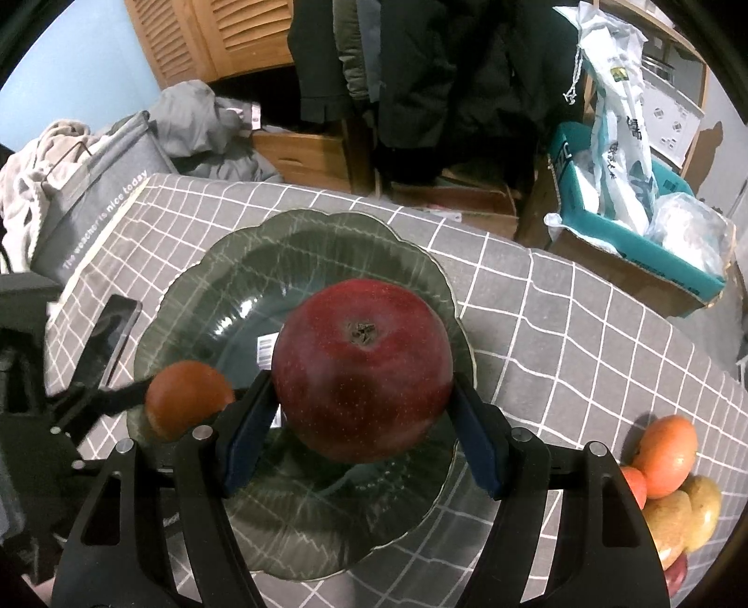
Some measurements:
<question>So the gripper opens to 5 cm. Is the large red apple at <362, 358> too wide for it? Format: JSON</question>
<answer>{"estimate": true}</answer>
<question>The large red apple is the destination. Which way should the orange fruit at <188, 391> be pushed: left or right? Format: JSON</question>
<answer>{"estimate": "right"}</answer>
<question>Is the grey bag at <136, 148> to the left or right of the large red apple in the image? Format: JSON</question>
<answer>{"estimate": "left"}</answer>
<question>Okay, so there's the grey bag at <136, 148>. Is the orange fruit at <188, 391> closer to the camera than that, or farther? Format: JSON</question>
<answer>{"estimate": "closer"}</answer>
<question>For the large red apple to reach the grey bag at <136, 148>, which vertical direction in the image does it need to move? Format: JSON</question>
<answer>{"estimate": "up"}</answer>
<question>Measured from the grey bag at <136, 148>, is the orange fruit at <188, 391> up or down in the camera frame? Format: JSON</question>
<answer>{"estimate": "down"}</answer>
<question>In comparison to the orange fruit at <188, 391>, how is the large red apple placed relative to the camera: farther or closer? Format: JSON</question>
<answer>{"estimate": "closer"}</answer>
